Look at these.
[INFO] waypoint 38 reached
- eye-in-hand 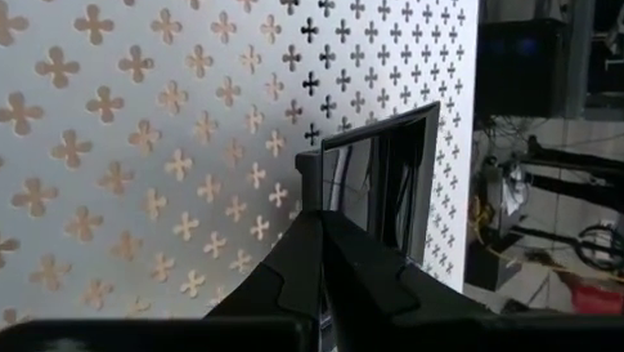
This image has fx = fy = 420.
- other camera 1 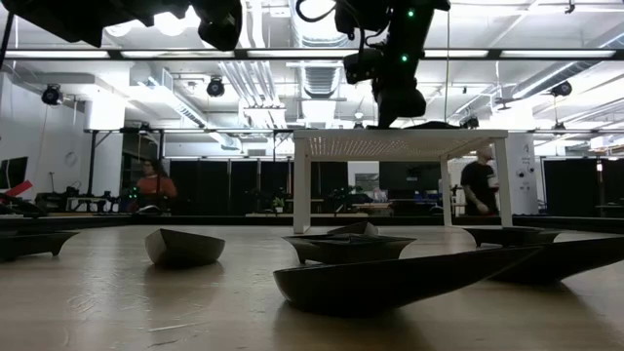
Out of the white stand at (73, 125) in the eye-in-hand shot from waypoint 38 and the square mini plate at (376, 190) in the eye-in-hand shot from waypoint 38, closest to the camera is the white stand.
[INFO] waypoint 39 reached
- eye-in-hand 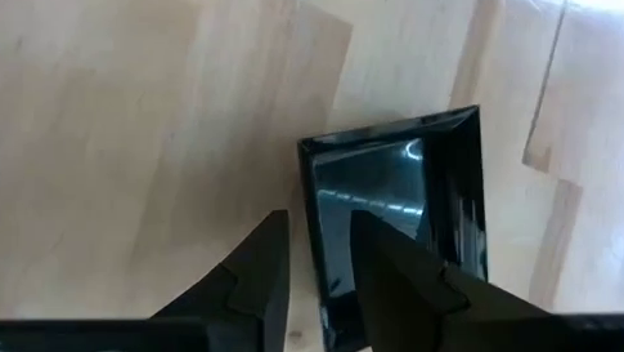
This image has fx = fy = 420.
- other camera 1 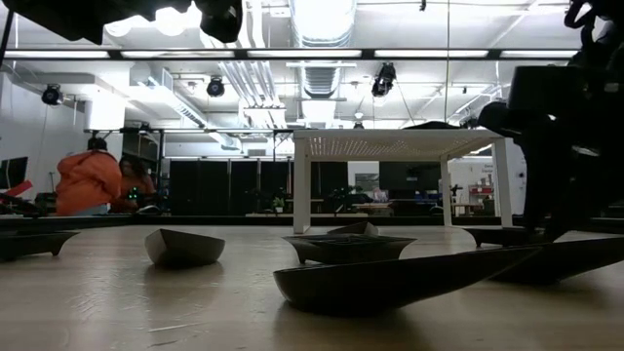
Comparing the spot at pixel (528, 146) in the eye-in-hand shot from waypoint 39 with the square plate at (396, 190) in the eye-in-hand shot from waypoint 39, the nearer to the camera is the square plate at (396, 190) in the eye-in-hand shot from waypoint 39.
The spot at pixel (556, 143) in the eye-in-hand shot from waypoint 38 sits 325 cm from the camera.
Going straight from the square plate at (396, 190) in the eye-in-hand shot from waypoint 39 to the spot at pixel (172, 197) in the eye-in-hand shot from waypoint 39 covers 7 cm.
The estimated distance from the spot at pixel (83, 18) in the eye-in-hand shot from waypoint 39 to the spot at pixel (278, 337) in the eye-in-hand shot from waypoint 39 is 8 cm.
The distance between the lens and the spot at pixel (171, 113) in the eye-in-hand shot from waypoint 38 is 10 cm.
